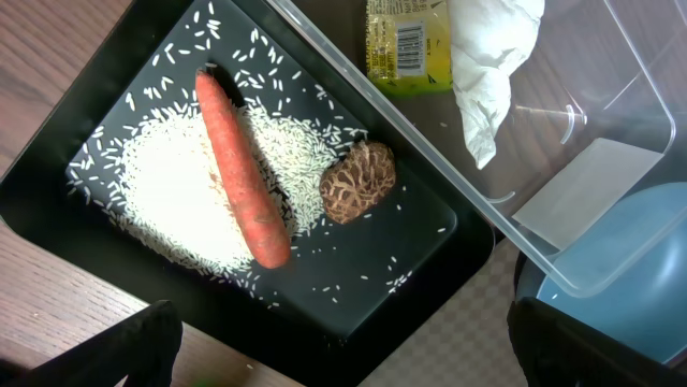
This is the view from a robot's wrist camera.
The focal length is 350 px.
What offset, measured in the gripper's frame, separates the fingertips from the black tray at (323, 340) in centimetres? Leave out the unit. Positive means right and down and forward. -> (-1.9, +17.9, +14.9)
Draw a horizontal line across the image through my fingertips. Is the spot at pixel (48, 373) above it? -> no
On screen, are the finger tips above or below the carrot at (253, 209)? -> below
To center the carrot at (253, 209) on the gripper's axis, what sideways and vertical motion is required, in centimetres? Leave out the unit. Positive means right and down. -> (-5.9, +3.6)
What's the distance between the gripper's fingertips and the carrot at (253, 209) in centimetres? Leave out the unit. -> 14.6
